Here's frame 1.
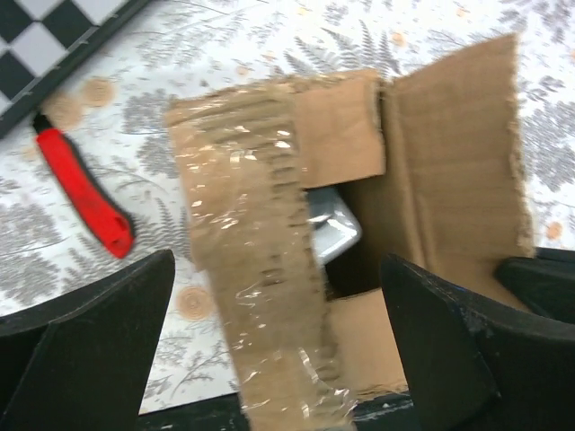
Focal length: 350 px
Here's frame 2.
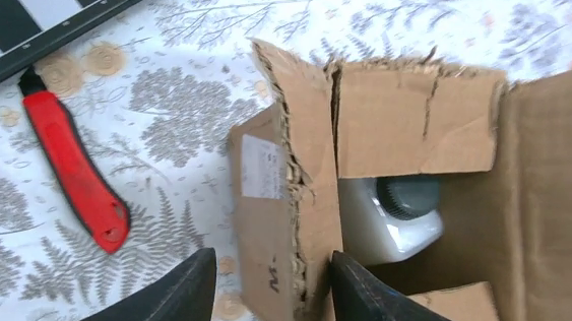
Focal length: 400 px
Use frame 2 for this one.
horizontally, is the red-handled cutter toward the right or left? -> left
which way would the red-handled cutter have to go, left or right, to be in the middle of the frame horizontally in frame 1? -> right
